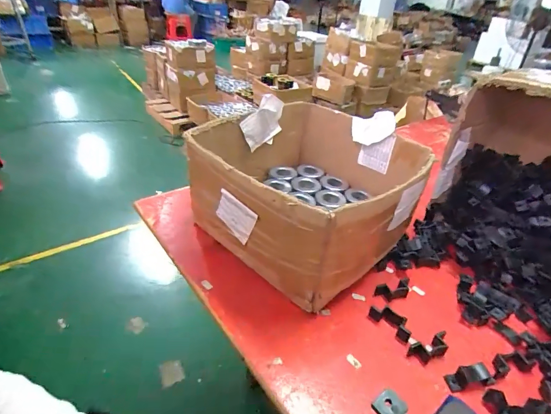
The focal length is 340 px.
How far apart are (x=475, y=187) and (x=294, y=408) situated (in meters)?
0.522

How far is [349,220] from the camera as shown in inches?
16.44

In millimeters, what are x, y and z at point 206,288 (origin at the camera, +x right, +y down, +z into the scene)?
(-101, 122, 533)

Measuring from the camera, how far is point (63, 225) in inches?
96.18

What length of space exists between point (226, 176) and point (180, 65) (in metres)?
2.474

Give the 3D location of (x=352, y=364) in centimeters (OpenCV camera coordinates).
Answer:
(10.0, 20.0, 44.0)

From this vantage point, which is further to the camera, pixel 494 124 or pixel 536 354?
pixel 494 124

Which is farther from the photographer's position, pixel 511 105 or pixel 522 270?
pixel 511 105

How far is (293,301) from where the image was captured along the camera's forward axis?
0.512 m

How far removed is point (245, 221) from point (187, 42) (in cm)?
247.2

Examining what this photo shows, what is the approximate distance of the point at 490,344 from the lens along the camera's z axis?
466mm

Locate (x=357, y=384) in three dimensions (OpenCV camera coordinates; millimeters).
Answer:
(102, 217, 423)

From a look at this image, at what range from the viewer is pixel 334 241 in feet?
1.396

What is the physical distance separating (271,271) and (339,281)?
4.06 inches

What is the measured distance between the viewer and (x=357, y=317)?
506mm

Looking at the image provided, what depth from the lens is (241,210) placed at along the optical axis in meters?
0.491

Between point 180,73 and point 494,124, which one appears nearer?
point 494,124

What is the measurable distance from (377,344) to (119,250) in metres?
1.549

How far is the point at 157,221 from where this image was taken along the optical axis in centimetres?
66.7

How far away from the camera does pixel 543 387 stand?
1.363 ft

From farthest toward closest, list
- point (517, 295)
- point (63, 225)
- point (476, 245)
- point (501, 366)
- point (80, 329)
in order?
point (63, 225), point (80, 329), point (476, 245), point (517, 295), point (501, 366)

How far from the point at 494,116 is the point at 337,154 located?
0.316 meters

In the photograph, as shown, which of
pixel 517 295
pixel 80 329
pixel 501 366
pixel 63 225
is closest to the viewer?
pixel 501 366
